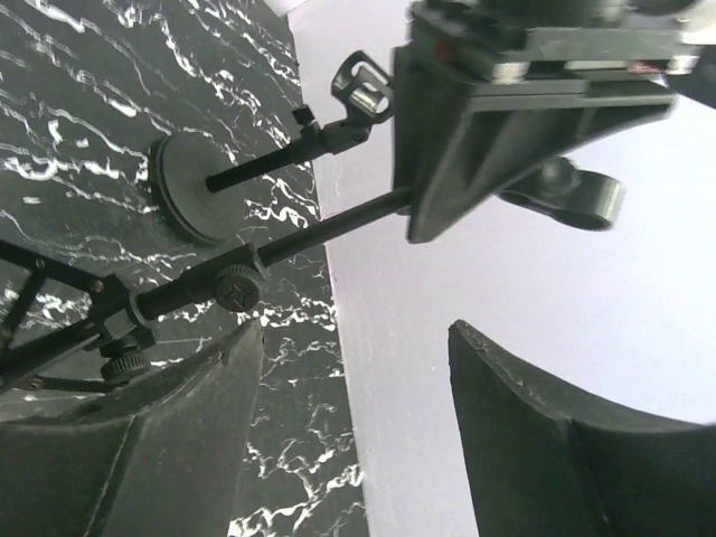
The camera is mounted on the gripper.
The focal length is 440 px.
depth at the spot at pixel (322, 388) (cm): 56.1
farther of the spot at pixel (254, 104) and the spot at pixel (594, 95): spot at pixel (254, 104)
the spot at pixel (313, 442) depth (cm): 51.2
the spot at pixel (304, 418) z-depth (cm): 50.9
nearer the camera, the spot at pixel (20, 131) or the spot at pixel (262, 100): spot at pixel (20, 131)
